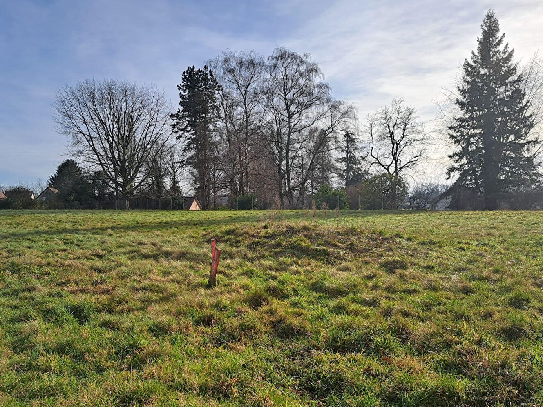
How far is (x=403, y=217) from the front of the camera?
16058 millimetres

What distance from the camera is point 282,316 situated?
12.1ft

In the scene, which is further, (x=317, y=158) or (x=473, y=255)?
(x=317, y=158)

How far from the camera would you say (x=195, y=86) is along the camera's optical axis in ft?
117

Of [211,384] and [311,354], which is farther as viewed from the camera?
[311,354]

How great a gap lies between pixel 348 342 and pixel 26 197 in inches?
1447

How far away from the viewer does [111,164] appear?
3157 centimetres

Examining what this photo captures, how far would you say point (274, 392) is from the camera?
7.51 ft

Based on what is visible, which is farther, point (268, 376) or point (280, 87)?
point (280, 87)

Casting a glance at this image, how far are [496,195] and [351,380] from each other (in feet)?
103

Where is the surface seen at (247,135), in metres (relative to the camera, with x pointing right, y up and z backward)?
(-2.32, 6.51, -29.99)

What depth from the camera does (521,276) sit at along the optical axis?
202 inches

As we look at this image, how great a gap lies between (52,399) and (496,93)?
3601 cm

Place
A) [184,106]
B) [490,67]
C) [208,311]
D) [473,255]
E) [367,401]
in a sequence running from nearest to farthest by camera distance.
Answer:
[367,401] → [208,311] → [473,255] → [490,67] → [184,106]

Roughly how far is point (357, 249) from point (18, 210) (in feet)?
90.0

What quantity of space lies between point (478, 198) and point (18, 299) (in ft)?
105

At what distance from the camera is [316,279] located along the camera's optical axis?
536 cm

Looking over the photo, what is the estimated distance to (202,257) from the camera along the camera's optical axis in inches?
282

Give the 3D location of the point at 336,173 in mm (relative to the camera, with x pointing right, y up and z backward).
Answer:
(6667, 3053, -31945)

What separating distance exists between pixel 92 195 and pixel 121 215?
729 inches

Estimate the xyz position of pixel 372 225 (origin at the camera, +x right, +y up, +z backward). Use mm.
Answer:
(3720, -793, -11499)

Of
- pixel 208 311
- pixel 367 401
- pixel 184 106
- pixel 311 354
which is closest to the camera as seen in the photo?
pixel 367 401

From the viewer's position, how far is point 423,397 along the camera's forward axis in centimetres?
225
